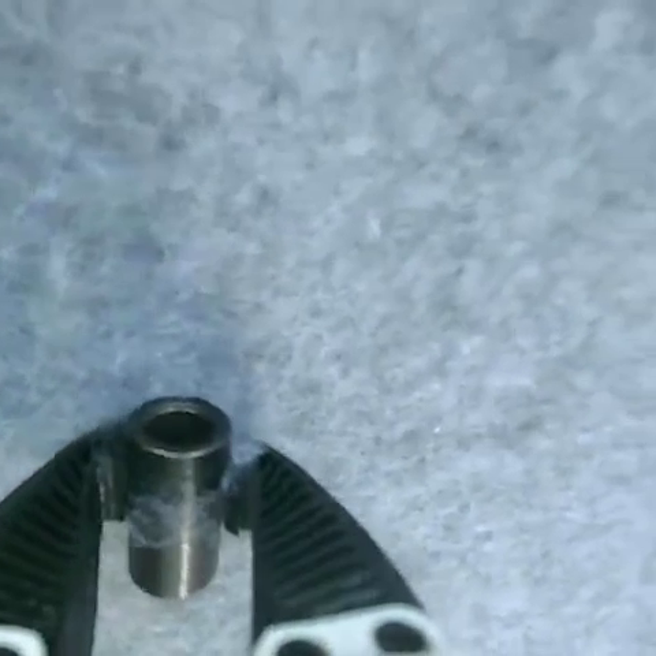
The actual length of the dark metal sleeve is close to 3.7 centimetres.
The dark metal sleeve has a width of 1.7 centimetres.
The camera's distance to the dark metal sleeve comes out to 10.9 centimetres.
